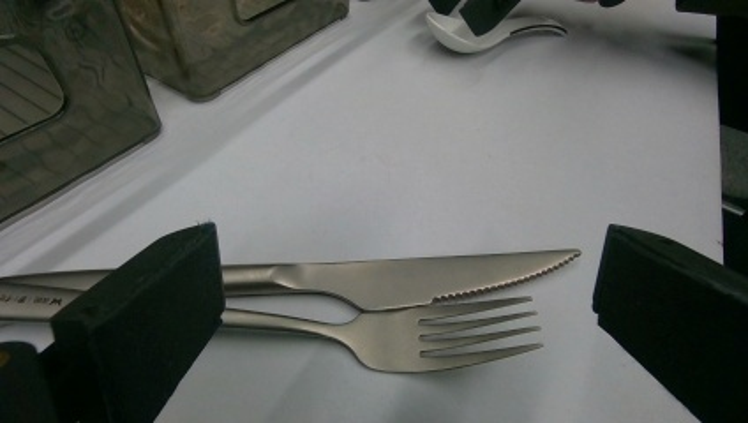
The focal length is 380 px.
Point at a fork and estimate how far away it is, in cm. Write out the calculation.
Location: (397, 341)
Edges: (381, 313), (383, 371)
Apparent size = √((383 − 381)² + (371 − 313)²) = 58 px
Actual size ≈ 2.0 cm
Distance = focal length × actual size / apparent size = 380 × 2.0 / 58 = 13.1 cm
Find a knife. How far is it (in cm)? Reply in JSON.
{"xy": [406, 282], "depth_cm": 15.2}
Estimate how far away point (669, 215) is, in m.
0.194
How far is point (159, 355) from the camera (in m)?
0.066
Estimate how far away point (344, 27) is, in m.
0.285
